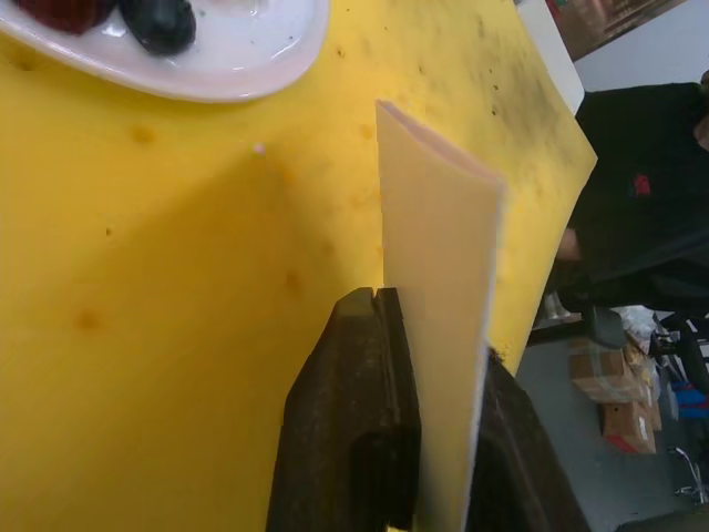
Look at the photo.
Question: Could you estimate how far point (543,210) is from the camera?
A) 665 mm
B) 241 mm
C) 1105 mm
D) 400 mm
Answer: B

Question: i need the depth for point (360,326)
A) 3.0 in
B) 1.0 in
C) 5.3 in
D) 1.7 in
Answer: A

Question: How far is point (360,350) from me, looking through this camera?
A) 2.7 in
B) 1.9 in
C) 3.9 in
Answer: A

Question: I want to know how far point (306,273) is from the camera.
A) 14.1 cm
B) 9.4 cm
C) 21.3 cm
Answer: B

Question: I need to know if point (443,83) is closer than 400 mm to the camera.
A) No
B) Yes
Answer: B

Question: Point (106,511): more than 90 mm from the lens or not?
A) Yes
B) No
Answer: B

